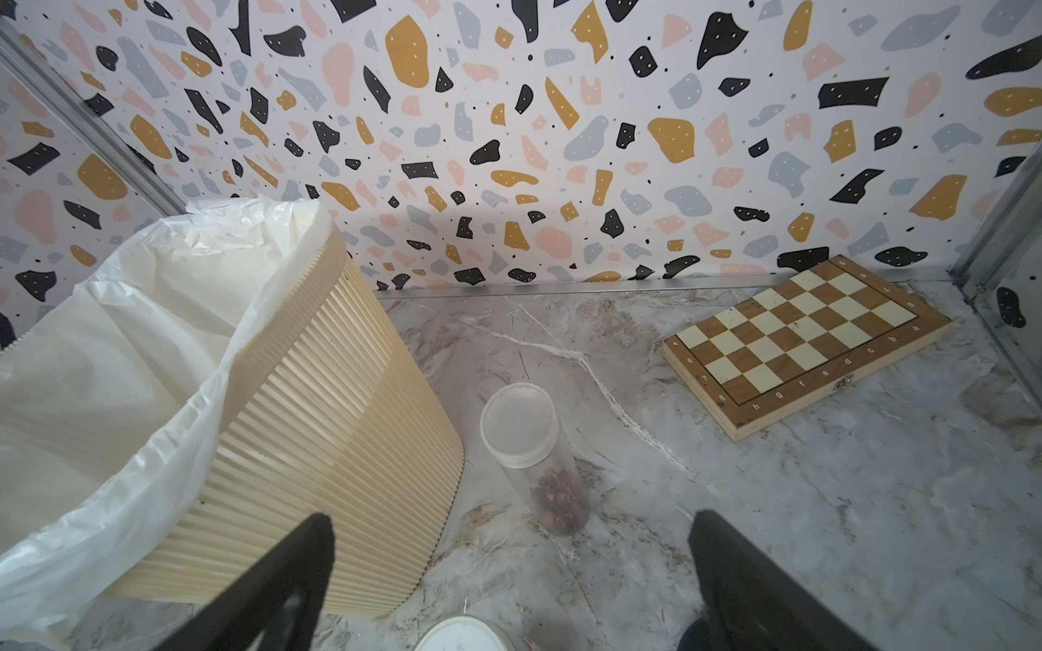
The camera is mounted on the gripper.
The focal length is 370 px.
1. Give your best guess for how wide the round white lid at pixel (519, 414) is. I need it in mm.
Approximately 54 millimetres
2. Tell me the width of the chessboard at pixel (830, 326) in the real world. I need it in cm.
Approximately 13.0 centimetres
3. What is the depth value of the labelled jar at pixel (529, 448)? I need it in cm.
Approximately 23.8 centimetres
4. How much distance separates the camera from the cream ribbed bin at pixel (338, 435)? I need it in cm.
Approximately 24.7 centimetres
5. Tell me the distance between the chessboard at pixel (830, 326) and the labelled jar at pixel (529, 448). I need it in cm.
Approximately 36.5 centimetres
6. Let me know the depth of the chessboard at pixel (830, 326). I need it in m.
Approximately 0.387 metres
